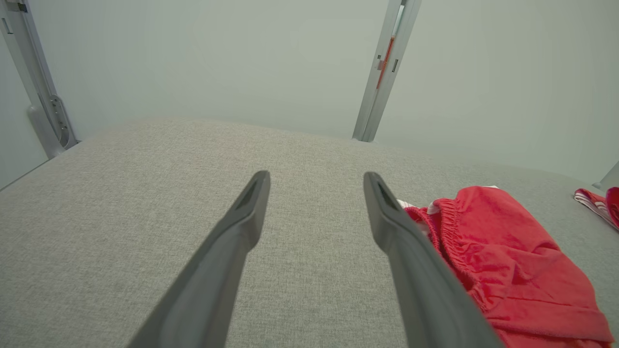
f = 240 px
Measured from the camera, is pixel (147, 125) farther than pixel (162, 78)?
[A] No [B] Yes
A
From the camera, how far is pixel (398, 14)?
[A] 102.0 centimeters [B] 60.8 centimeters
B
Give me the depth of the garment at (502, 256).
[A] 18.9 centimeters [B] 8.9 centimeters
A
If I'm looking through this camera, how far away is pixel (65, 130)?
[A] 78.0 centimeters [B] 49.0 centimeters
A
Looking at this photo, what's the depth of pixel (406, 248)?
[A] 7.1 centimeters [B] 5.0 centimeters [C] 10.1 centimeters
A
